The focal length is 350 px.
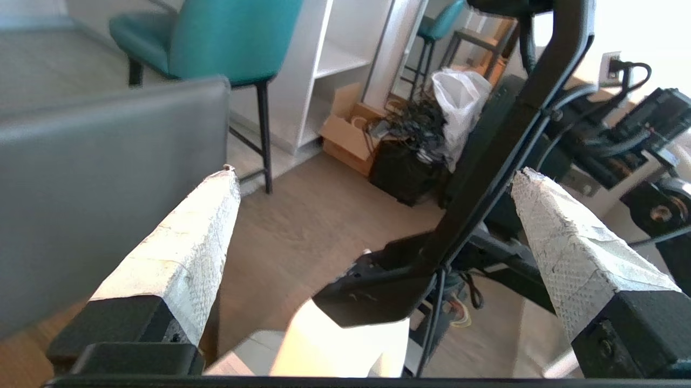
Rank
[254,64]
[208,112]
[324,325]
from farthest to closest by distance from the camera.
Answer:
1. [254,64]
2. [208,112]
3. [324,325]

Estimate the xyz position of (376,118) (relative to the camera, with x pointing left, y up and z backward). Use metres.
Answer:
(-0.163, 0.436, -1.898)

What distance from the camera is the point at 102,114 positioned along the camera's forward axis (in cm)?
33.7

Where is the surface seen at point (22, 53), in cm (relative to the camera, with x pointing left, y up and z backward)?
(172.5, 78.4, -185.9)

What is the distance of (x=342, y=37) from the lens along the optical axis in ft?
6.392

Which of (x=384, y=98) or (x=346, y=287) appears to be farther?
(x=384, y=98)

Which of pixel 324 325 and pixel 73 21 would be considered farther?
pixel 73 21

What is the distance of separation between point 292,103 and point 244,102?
0.309 metres

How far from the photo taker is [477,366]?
115.9 centimetres

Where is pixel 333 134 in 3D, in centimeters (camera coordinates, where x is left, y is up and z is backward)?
(6.2, 32.4, -176.9)

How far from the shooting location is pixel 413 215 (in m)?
1.724

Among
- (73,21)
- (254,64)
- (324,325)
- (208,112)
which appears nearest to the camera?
(324,325)

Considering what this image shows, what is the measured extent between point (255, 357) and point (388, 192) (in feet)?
3.916

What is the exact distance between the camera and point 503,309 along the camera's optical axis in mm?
1386

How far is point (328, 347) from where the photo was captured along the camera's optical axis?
32.3 cm

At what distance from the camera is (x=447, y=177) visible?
1753 millimetres

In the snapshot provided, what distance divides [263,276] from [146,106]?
91.6cm

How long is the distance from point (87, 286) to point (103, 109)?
23.4 cm

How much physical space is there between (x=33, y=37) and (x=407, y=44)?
2.150m

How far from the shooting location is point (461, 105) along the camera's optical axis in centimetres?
165.9

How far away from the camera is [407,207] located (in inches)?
69.16

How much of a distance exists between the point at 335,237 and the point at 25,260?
1141 mm
